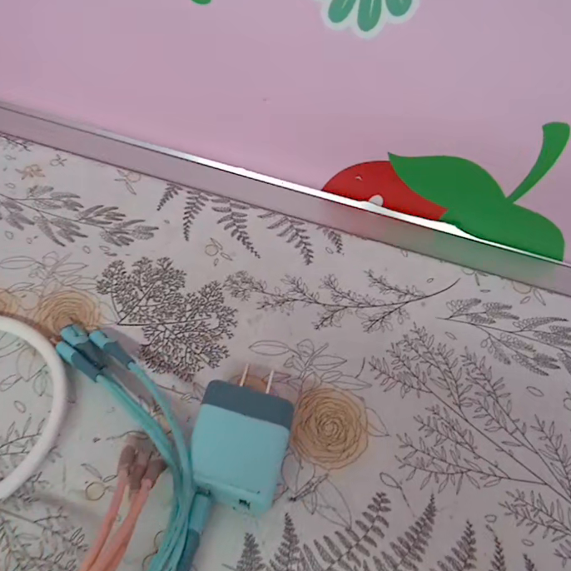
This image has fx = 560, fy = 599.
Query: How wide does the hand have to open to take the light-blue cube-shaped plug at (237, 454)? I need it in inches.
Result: The true width of the light-blue cube-shaped plug at (237, 454) is 1.6 in.
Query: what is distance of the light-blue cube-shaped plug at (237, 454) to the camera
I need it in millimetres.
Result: The light-blue cube-shaped plug at (237, 454) has a depth from the camera of 239 mm.
